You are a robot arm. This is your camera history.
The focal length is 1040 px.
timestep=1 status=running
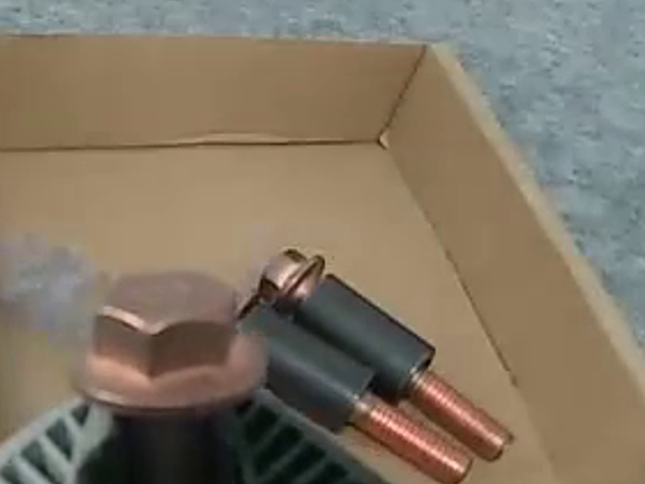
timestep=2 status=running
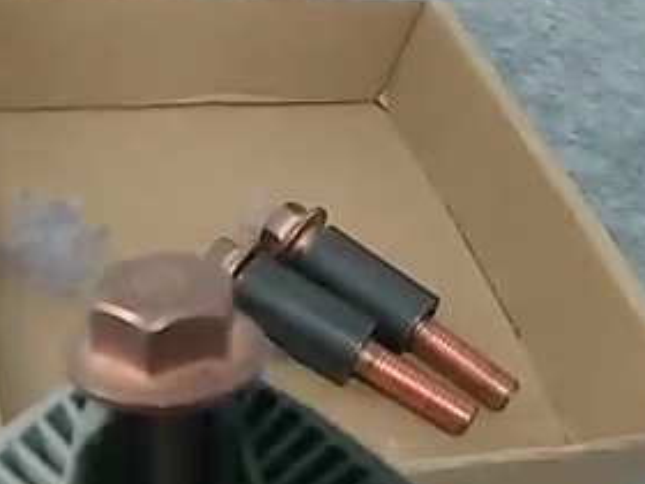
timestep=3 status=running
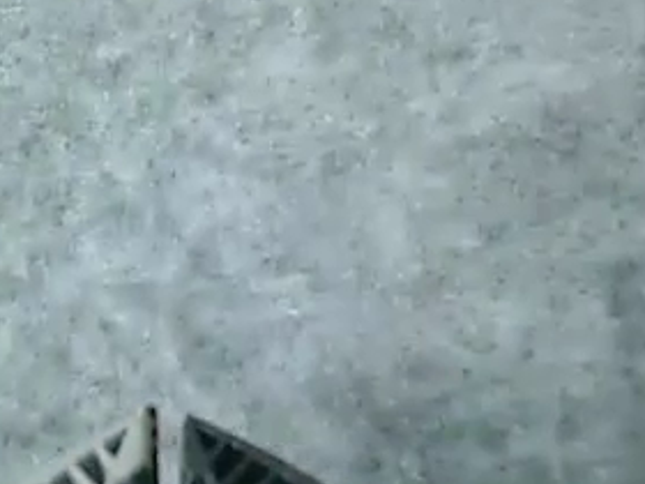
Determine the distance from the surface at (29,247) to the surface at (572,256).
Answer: 0.10 m
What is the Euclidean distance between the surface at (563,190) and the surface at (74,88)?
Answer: 0.09 m
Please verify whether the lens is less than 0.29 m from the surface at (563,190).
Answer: Yes
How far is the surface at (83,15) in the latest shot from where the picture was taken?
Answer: 0.20 m
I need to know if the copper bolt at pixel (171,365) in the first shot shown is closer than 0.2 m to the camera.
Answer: Yes
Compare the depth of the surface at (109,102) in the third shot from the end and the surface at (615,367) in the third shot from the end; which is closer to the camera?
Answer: The surface at (615,367) in the third shot from the end
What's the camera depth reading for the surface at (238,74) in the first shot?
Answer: 0.28 m
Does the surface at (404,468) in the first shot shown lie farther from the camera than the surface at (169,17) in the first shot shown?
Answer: No
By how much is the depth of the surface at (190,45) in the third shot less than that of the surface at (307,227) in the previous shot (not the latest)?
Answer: 0.05 m
